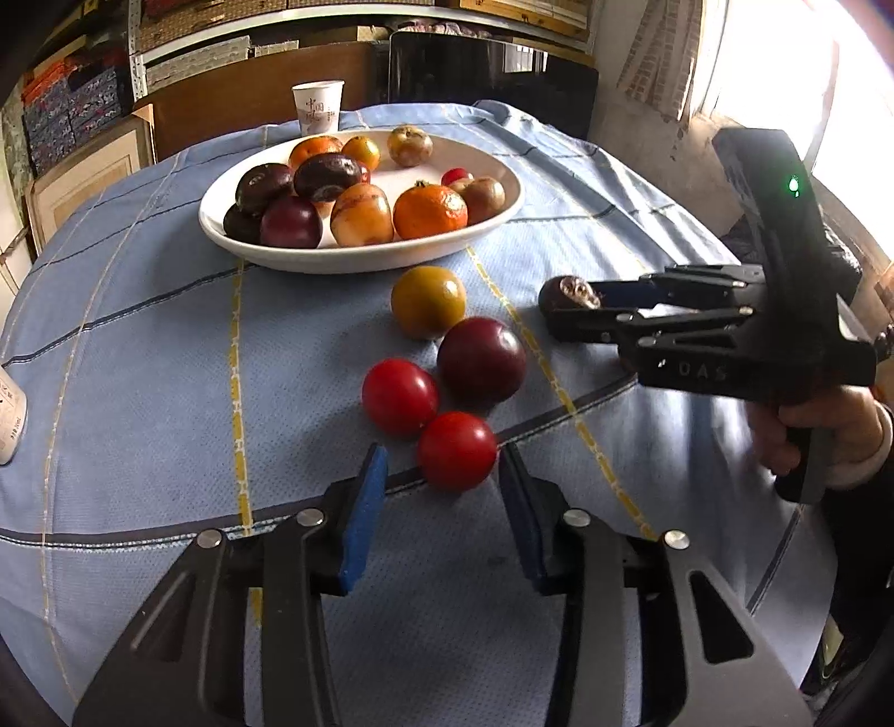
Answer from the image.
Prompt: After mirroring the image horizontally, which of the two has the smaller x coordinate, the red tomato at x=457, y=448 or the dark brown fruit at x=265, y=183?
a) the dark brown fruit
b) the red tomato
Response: b

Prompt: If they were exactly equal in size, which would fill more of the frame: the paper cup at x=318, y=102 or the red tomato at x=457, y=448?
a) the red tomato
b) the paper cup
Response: a

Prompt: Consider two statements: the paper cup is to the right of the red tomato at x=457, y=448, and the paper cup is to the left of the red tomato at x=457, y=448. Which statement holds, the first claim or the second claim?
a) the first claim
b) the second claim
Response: b

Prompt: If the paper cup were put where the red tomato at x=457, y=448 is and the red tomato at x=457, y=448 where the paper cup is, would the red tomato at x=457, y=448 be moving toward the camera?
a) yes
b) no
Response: b

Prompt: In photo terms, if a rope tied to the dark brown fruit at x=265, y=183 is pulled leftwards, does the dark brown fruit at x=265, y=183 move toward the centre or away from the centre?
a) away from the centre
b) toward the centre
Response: a

